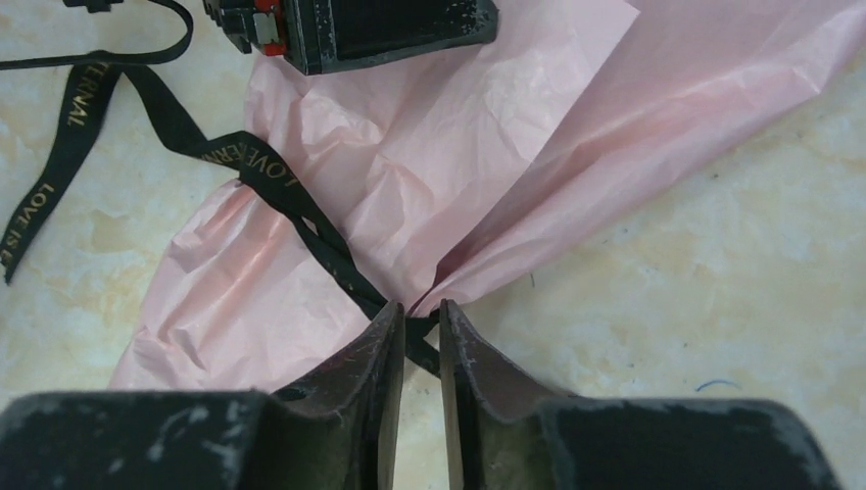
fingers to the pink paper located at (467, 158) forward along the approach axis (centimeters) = 7
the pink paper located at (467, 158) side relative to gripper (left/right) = right
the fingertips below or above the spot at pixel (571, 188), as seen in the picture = below
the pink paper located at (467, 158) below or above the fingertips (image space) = above
